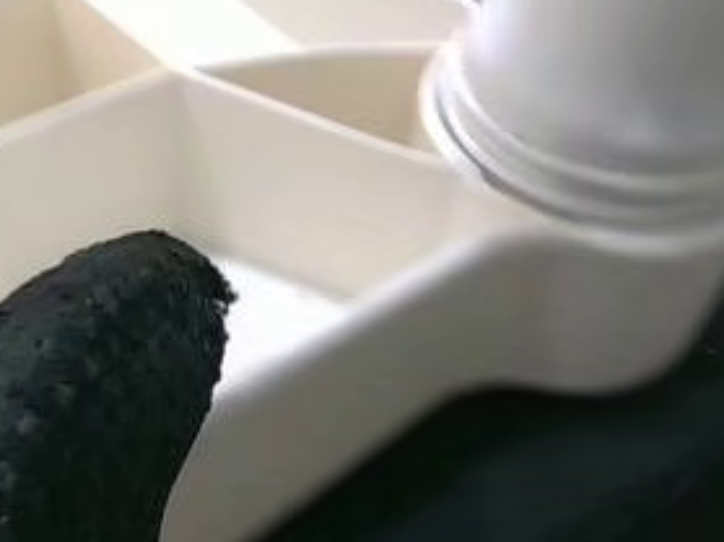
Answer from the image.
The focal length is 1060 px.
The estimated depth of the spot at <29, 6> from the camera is 15 cm.
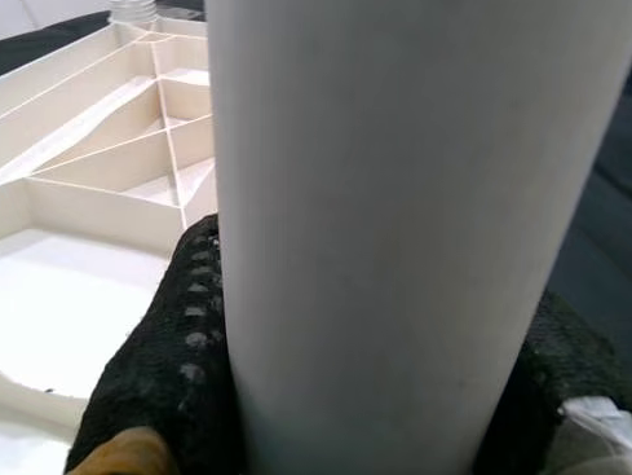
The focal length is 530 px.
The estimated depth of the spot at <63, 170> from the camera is 24 cm.
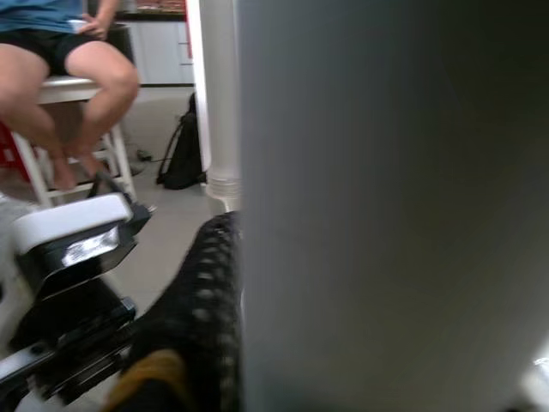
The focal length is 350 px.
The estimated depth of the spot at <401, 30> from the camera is 4 cm.
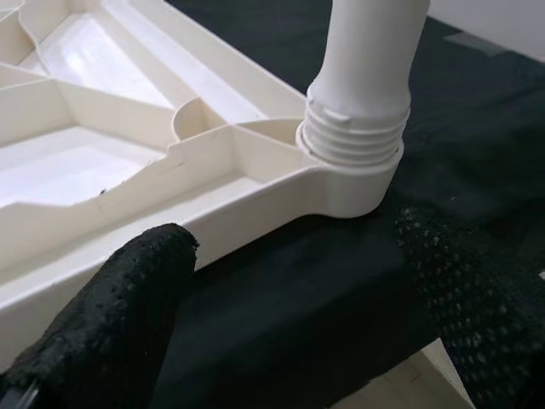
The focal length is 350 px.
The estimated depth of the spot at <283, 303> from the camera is 15 cm.
